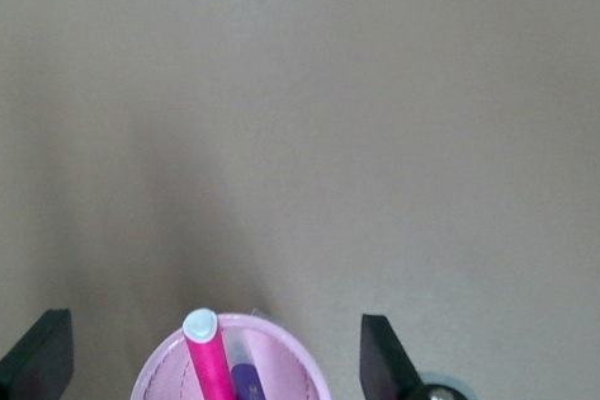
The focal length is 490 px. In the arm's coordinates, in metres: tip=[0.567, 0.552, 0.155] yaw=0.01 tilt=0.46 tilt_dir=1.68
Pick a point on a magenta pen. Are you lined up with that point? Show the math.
Magenta pen: pixel (213, 384)
Spot straight below the gripper: (235, 323)
Error right in the picture ≈ -0.008 m
Error up in the picture ≈ -0.024 m
Picture right, in the arm's axes = (cos(yaw), sin(yaw)) = (cos(0.01), sin(0.01)) = (1.000, 0.010)
Picture up, in the arm's axes = (-sin(yaw), cos(yaw)) = (-0.010, 1.000)
Move = error right · picture right + error up · picture up = -0.008 · (1.000, 0.010) + (-0.024) · (-0.010, 1.000) = (-0.008, -0.024) m
Goal = tip + move = (0.567, 0.552) + (-0.008, -0.024) = (0.559, 0.528) m
Distance to move = √((-0.008)² + (-0.024)²) = 0.025 m
Lined up (within 0.02 m)? 0.025 ≥ 0.02, so no
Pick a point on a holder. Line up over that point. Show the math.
Holder: pixel (150, 389)
Spot straight below the gripper: (235, 323)
Error right in the picture ≈ -0.040 m
Error up in the picture ≈ -0.028 m
Picture right, in the arm's axes = (cos(yaw), sin(yaw)) = (cos(0.01), sin(0.01)) = (1.000, 0.010)
Picture up, in the arm's axes = (-sin(yaw), cos(yaw)) = (-0.010, 1.000)
Move = error right · picture right + error up · picture up = -0.040 · (1.000, 0.010) + (-0.028) · (-0.010, 1.000) = (-0.040, -0.028) m
Goal = tip + move = (0.567, 0.552) + (-0.040, -0.028) = (0.527, 0.524) m
Distance to move = √((-0.040)² + (-0.028)²) = 0.049 m
Lined up before moving (within 0.02 m)? 0.049 ≥ 0.02, so no
